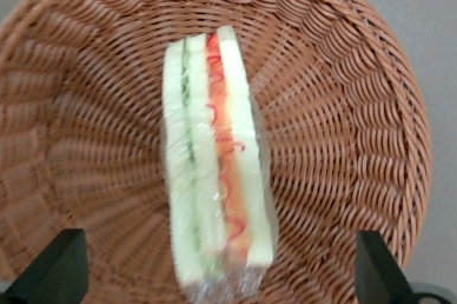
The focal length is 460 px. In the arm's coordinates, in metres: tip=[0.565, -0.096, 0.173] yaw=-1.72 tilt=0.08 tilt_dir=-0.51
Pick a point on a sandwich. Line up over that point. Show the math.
Sandwich: at (214, 166)
Where the gripper would land: (230, 181)
Offset right in the picture ~ -0.008 m
Offset up in the picture ~ 0.007 m
Picture right, in the arm's axes = (cos(yaw), sin(yaw)) = (cos(-1.72), sin(-1.72)) = (-0.149, -0.989)
Picture up, in the arm's axes = (-sin(yaw), cos(yaw)) = (0.989, -0.149)
Move = offset right * picture right + offset up * picture up = -0.008 * (-0.149, -0.989) + 0.007 * (0.989, -0.149) = (0.008, 0.007) m
New position = tip + move = (0.565, -0.096) + (0.008, 0.007) = (0.573, -0.089) m
Length of the move = sqrt(0.008**2 + 0.007**2) = 0.011 m
Lined up to begin with (within 0.02 m)? 0.011 < 0.02, so yes
